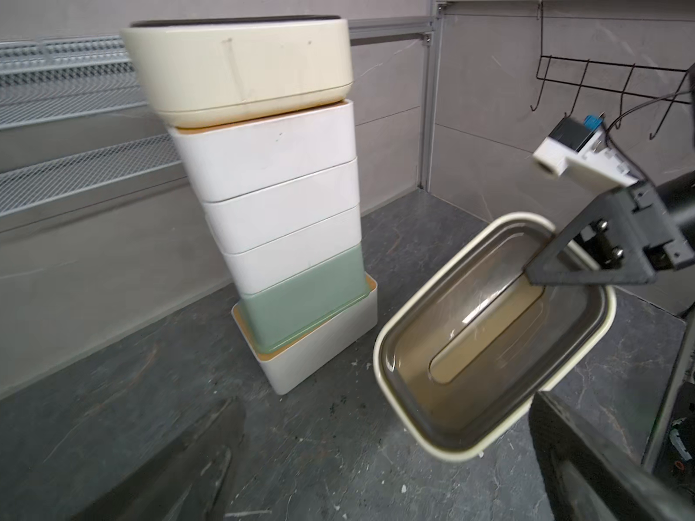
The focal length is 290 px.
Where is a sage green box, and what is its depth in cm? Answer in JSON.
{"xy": [301, 301], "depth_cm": 40.5}
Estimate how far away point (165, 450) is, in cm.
7.1
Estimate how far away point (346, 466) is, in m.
0.388
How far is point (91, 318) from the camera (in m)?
0.534
